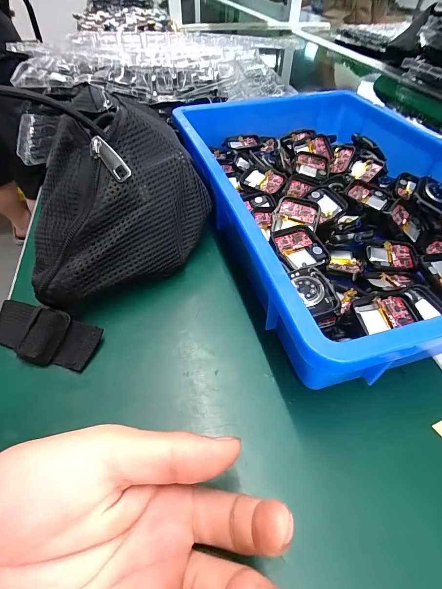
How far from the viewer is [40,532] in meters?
0.113

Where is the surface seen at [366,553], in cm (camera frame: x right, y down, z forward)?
(6.9, 12.3, 14.8)

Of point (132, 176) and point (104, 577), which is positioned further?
point (132, 176)

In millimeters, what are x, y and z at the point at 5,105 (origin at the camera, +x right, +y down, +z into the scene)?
(-500, -438, 725)

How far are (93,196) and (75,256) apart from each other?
0.045m

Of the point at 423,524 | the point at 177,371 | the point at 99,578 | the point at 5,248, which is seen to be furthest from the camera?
the point at 5,248

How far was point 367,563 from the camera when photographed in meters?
0.146

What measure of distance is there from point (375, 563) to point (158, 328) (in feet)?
0.598

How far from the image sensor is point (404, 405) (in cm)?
19.4

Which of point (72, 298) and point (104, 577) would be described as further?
point (72, 298)

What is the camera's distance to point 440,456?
0.177 m

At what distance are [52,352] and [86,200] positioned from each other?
11.0cm

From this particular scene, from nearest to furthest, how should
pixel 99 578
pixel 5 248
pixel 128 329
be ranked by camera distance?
pixel 99 578
pixel 128 329
pixel 5 248

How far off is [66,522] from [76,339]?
12.6 cm

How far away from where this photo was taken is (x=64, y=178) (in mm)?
233

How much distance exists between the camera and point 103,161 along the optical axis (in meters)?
0.230

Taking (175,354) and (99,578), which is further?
(175,354)

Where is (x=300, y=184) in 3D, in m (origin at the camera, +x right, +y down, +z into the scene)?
(0.077, -0.107, 0.304)

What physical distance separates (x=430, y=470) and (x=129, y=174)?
10.39 inches

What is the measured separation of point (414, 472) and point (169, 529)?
13.4 centimetres

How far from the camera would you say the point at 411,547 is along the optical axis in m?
0.150

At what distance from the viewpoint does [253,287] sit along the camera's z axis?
0.268 meters

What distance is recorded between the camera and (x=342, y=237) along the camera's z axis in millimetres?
265
